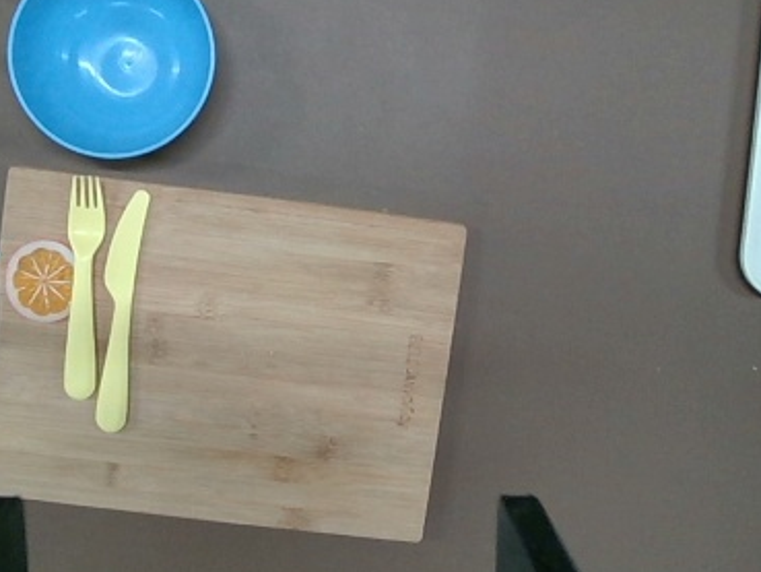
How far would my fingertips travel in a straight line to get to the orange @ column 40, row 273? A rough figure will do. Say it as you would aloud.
forty-four centimetres

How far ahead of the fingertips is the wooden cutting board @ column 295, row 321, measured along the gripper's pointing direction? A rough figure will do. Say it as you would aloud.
forty-one centimetres

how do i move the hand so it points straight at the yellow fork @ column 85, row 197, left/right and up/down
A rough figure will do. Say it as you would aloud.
left: fifteen centimetres and up: four centimetres

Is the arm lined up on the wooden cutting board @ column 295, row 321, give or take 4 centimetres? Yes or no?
no

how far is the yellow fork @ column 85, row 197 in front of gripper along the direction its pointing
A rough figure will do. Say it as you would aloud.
forty centimetres

